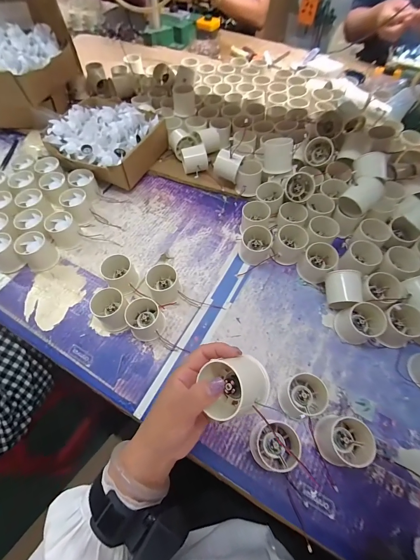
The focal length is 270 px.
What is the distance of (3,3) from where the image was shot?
625 mm

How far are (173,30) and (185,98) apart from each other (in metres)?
0.546

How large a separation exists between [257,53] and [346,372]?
1.044 meters

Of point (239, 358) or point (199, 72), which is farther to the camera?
point (199, 72)

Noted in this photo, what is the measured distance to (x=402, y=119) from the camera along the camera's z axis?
25.23 inches

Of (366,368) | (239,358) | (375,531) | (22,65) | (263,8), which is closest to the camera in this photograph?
(239,358)

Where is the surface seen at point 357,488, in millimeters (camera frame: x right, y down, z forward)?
(182, 259, 329)

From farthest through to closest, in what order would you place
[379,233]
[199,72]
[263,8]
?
[263,8], [199,72], [379,233]

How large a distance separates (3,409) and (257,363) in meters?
0.514

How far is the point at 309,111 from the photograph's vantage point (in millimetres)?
626

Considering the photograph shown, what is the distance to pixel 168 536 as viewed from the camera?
0.245 meters

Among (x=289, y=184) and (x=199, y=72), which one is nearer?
(x=289, y=184)

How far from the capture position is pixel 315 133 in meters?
0.537

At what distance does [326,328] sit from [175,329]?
0.244 metres

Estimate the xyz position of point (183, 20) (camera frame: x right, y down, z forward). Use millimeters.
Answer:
(-95, -927, 945)

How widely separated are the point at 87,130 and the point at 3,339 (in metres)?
0.471

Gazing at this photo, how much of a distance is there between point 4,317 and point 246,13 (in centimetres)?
134.8

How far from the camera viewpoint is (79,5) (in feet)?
3.567

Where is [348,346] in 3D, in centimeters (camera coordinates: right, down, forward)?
(21.8, 10.4, 41.6)

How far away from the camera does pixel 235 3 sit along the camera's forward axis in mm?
1013

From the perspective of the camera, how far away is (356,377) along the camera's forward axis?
393 mm

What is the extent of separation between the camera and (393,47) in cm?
82.7

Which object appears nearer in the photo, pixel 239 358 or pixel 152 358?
pixel 239 358
